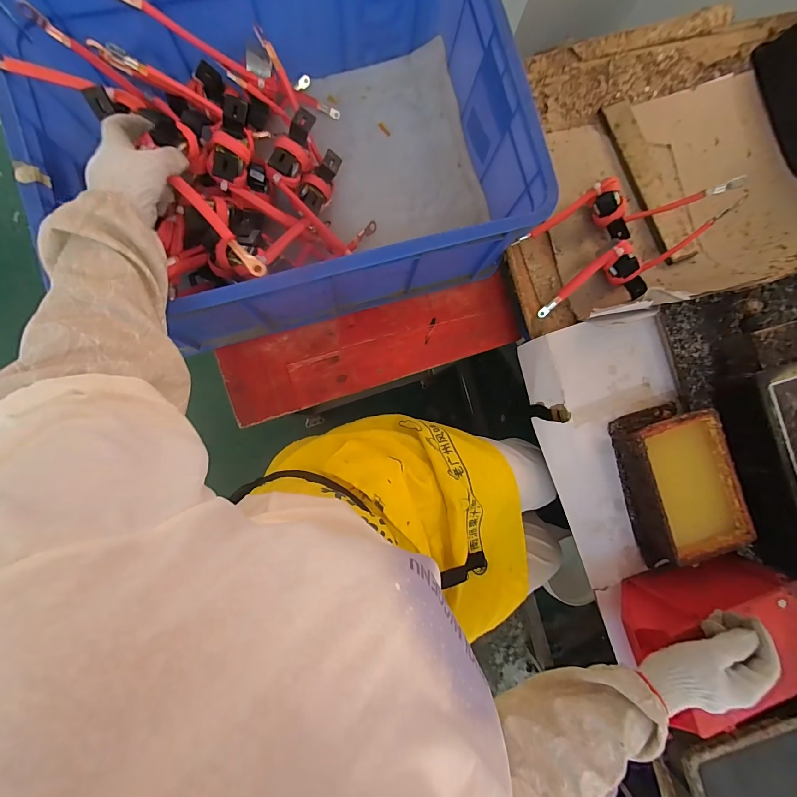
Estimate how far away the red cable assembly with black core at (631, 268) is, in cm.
57.9
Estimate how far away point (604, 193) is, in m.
0.534
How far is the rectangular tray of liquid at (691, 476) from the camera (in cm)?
54.9
